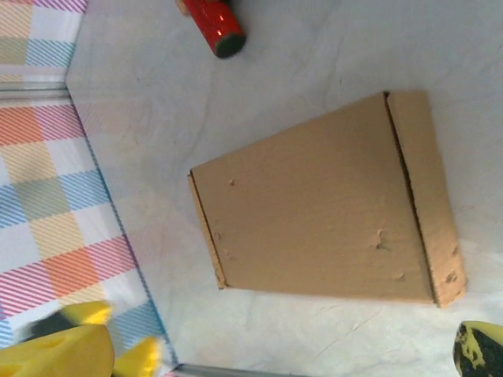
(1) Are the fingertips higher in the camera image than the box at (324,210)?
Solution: no
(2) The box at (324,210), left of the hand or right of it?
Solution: right
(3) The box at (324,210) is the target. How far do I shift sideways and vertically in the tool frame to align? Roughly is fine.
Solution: 2 inches to the right, 2 inches down
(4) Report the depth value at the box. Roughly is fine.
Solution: 12 inches
